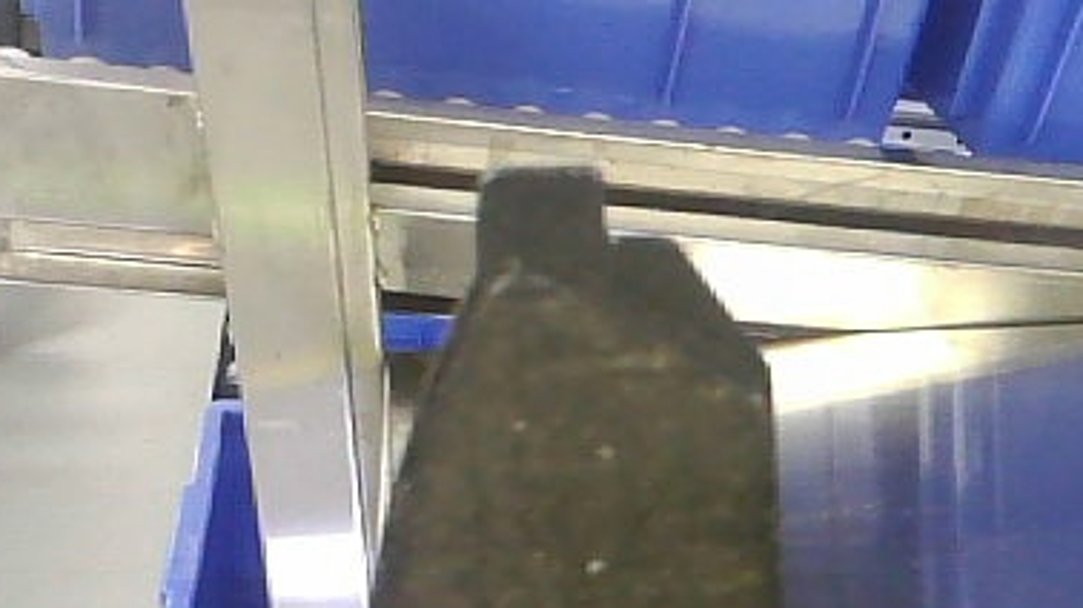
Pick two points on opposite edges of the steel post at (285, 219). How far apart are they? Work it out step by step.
Actual span ≈ 6.2 cm
Opposite edges: (216, 225), (367, 212)
Apparent span = √((367 − 216)² + (225 − 212)²) = 152 px
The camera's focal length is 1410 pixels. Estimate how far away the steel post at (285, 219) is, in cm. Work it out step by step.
Depth = focal length × actual span / apparent span = 1410 × 6.2 / 152 = 57.5 cm
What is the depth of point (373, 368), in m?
0.636
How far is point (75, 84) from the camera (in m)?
0.598
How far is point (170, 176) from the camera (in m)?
0.621
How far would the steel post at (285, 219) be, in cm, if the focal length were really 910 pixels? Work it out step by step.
Depth = focal length × actual span / apparent span = 910 × 6.2 / 152 = 37.1 cm
